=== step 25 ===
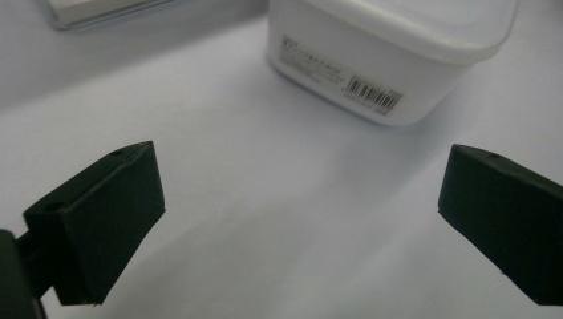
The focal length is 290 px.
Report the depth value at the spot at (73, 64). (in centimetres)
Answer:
16.2 centimetres
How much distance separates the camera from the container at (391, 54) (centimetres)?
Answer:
13.1 centimetres
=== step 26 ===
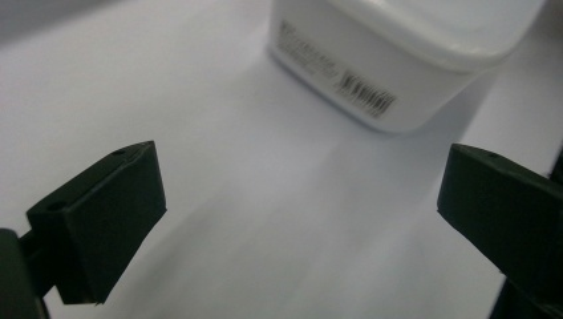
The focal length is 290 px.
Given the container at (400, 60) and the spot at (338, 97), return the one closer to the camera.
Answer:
the container at (400, 60)
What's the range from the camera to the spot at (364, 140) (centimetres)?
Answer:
15.8 centimetres
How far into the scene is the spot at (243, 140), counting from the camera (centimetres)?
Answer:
14.6 centimetres
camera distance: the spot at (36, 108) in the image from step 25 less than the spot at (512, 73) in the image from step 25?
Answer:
yes
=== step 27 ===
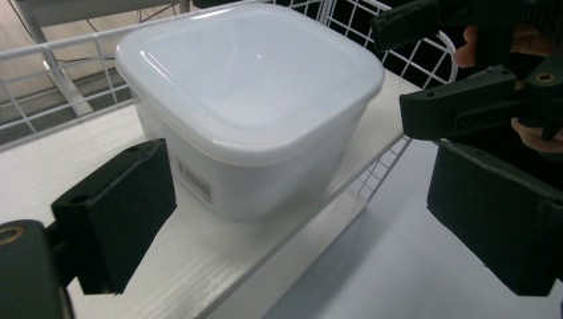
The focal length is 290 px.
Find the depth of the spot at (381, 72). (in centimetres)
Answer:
16.6 centimetres
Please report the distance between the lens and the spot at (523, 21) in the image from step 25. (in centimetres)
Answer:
24.6 centimetres
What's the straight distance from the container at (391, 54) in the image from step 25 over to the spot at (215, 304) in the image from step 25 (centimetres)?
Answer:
13.1 centimetres
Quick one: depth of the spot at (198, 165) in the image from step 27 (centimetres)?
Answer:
13.4 centimetres
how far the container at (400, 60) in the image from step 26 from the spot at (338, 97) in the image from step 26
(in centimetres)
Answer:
4.0 centimetres
